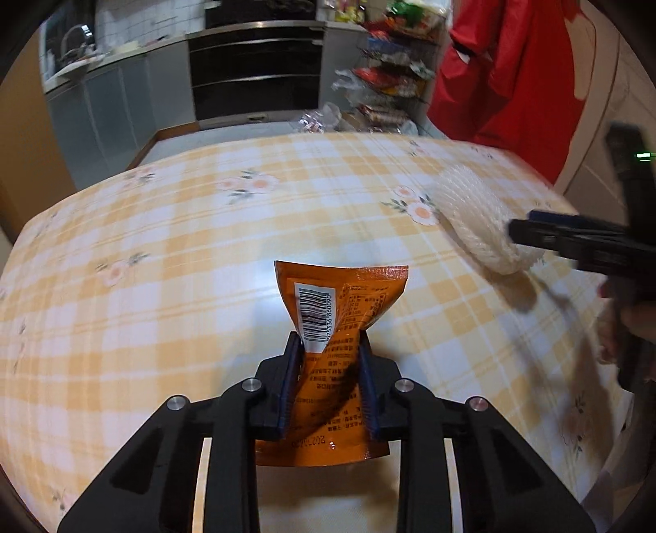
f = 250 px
Comparing how far the orange snack wrapper at (338, 304) and the checked tablecloth at (164, 267) are from the camera, the nearer is the orange snack wrapper.
As for point (114, 263) and point (366, 99), the farther away is point (366, 99).
Point (337, 334) lies at roughly 11 cm from the camera.
From the viewpoint of this photo, point (291, 67) is 126 cm away.
A string stretched from the checked tablecloth at (164, 267) to the orange snack wrapper at (338, 304) would measure 15 cm.
